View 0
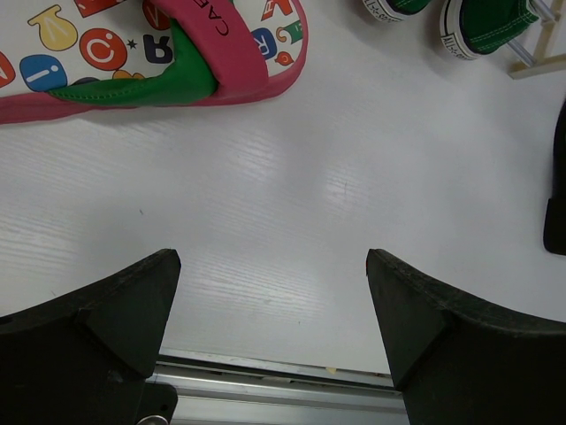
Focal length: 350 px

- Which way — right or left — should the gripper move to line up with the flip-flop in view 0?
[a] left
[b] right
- [a] left
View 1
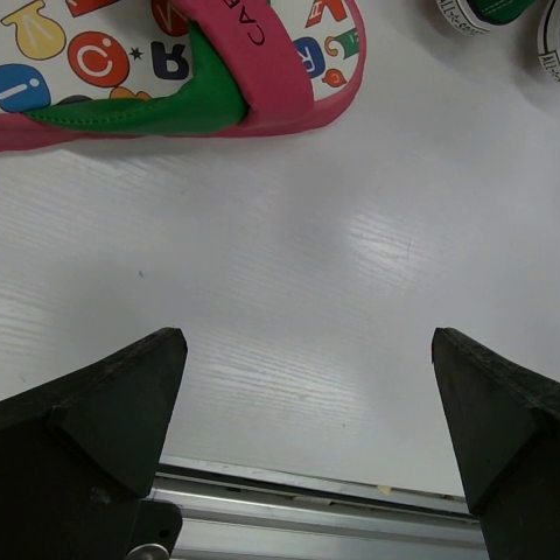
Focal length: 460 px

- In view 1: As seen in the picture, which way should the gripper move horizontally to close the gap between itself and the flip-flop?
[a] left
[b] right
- [a] left
